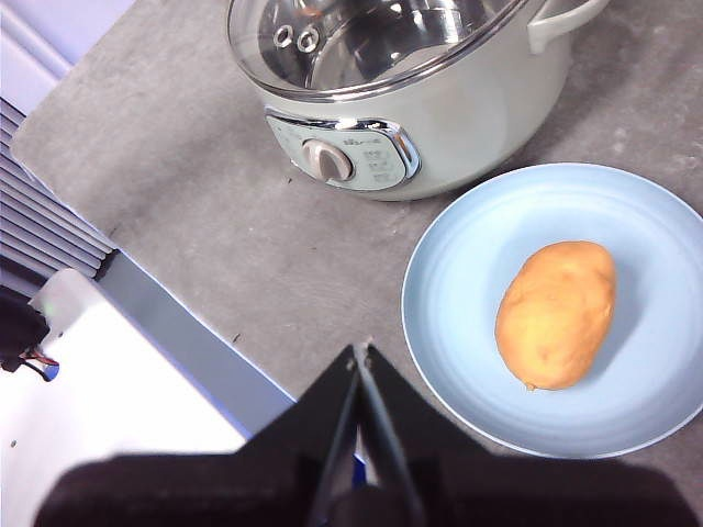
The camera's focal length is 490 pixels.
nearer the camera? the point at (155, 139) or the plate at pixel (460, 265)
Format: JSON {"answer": "plate at pixel (460, 265)"}
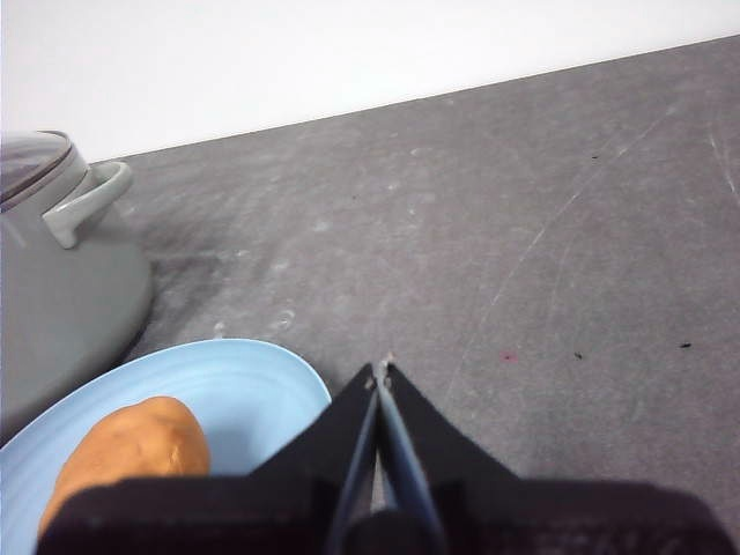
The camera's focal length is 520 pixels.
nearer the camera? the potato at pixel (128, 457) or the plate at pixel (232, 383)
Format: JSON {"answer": "potato"}
